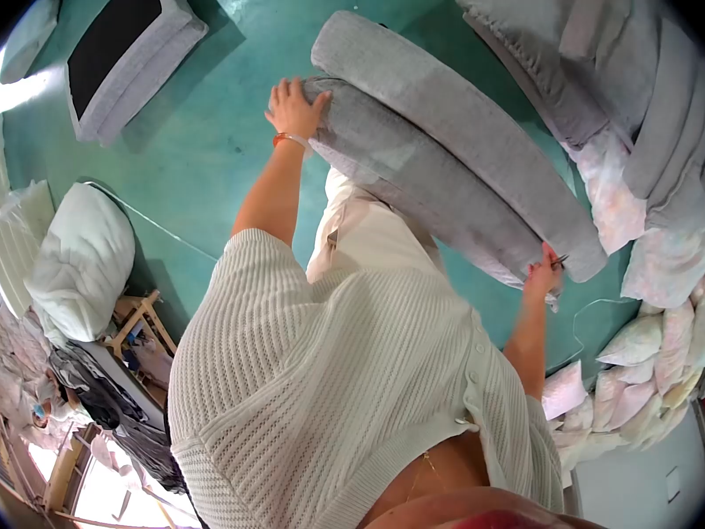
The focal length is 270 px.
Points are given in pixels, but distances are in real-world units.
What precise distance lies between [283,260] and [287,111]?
30.5 centimetres

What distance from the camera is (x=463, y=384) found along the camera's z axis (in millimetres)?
205

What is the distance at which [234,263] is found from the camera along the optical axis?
0.226 m

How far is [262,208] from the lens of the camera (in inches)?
12.81

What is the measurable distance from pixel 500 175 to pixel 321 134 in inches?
13.65

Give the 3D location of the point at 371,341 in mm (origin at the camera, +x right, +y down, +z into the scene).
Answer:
(14, 57, 194)

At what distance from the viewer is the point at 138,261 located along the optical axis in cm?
153.1

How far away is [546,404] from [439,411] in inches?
102.99

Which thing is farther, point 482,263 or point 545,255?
point 482,263

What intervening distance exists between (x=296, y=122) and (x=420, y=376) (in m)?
0.416

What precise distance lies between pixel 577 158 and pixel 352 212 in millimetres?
1205

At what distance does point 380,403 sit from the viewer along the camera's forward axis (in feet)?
0.473

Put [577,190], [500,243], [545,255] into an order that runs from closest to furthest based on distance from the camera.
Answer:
[545,255] → [500,243] → [577,190]

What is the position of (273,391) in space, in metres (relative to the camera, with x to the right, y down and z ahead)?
(-0.039, 0.062, 0.119)

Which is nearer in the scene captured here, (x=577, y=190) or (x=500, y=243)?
(x=500, y=243)

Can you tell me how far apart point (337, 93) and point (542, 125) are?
106.2 cm

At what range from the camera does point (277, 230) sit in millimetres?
329

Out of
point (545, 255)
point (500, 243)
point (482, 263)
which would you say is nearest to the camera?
point (545, 255)

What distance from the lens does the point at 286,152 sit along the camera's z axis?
0.368m

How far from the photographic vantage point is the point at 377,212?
1.764ft

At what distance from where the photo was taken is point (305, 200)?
1.284 m

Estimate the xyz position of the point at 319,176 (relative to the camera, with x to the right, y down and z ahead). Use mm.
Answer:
(-151, -404, 1197)
